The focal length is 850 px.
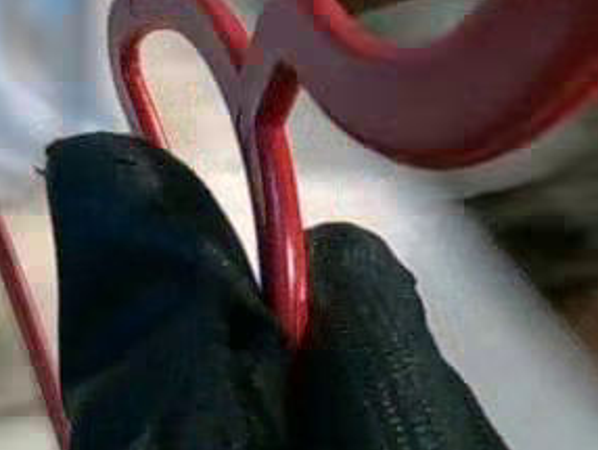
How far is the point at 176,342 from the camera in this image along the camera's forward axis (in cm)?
6.5

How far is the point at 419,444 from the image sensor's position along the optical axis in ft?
0.213

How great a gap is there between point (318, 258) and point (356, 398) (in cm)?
1.8

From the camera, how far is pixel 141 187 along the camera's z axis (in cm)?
7.8

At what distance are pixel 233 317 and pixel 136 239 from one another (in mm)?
12

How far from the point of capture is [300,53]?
7.3cm

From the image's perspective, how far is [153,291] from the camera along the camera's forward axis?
6.9cm

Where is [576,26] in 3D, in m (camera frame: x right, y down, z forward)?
(0.016, -0.012, 0.052)

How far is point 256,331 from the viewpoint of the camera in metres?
0.068

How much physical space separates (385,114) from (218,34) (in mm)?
36

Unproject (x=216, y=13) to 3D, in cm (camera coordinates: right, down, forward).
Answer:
(-0.9, -2.3, 9.2)

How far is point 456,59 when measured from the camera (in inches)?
2.32

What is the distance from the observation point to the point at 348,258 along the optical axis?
8.3 cm

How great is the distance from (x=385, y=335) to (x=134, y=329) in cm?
2.1

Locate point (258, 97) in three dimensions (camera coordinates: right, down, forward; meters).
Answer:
(-0.004, -0.013, 0.083)

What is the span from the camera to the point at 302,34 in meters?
0.073

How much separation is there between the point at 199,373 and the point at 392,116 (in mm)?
23
